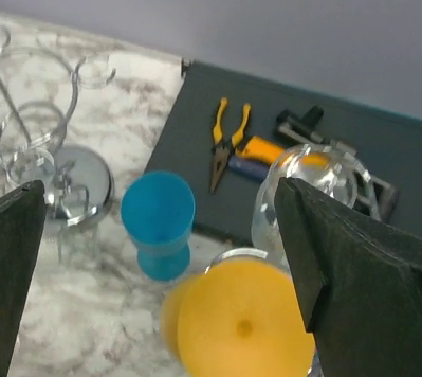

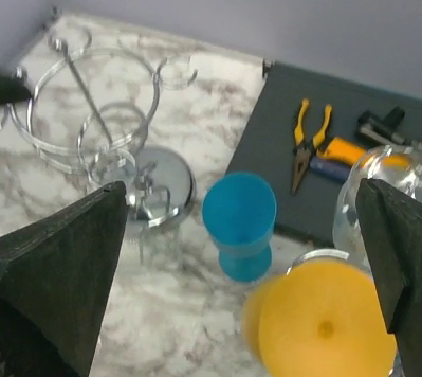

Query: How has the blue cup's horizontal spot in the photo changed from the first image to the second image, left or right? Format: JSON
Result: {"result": "right"}
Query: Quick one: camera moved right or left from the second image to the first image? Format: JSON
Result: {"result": "right"}
